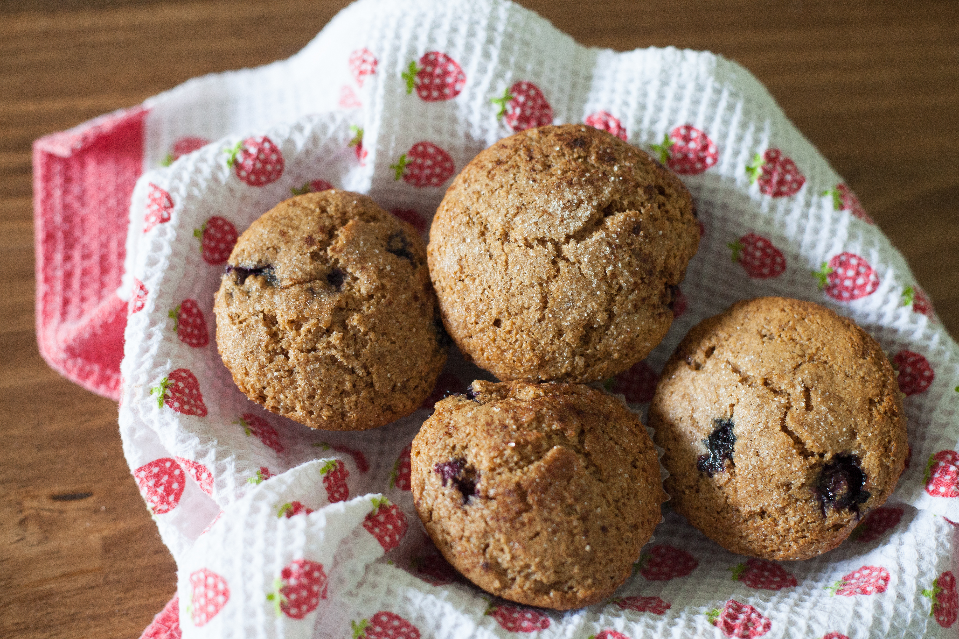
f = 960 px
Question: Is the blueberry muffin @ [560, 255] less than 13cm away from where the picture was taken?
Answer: no

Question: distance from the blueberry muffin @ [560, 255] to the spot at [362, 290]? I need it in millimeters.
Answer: That's roughly 53mm.

